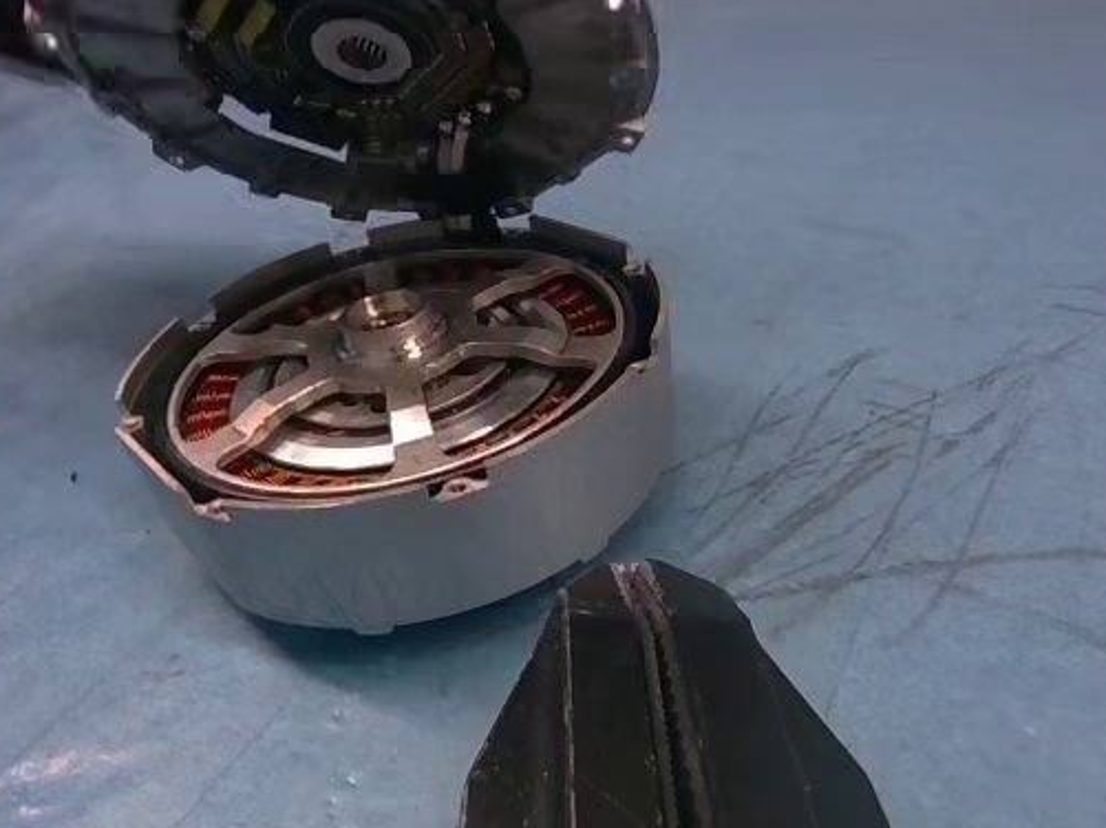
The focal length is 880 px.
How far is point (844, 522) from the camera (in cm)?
15.0
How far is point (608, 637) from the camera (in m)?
0.081
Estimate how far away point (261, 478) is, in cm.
12.7
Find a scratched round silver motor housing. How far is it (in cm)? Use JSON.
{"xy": [402, 427], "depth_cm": 12.9}
